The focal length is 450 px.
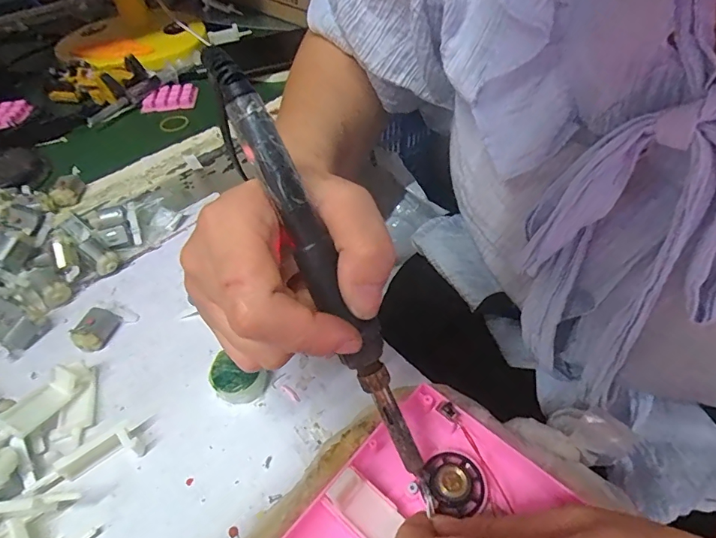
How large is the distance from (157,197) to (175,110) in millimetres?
177

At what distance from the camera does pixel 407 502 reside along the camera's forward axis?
204 millimetres

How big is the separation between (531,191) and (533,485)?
0.14 m

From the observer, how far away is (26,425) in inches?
9.98

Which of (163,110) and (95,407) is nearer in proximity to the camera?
(95,407)

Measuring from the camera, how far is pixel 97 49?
22.79 inches

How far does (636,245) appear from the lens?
204 millimetres

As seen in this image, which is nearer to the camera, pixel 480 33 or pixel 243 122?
pixel 243 122

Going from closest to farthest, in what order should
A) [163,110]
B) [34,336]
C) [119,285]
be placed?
[34,336] < [119,285] < [163,110]

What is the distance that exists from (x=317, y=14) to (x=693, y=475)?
1.337 ft

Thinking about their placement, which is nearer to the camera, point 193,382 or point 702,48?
point 702,48

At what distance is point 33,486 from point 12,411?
0.04m

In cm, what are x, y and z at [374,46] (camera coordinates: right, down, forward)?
(1.1, -14.9, 30.3)

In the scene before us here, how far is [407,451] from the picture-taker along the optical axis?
192 millimetres

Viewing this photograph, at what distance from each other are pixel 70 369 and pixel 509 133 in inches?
11.20

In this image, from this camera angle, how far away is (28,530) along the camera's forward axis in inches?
9.10

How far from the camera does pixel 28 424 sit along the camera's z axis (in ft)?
0.83

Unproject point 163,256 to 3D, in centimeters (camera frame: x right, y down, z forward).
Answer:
(-15.7, -1.0, 36.5)

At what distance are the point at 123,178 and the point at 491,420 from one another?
1.219 feet

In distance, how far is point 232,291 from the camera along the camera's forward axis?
152 mm

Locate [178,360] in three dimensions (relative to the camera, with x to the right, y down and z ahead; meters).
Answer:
(-0.119, 0.060, 0.299)

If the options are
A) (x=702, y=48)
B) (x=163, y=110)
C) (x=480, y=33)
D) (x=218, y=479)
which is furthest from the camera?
(x=163, y=110)

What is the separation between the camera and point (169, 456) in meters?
0.26
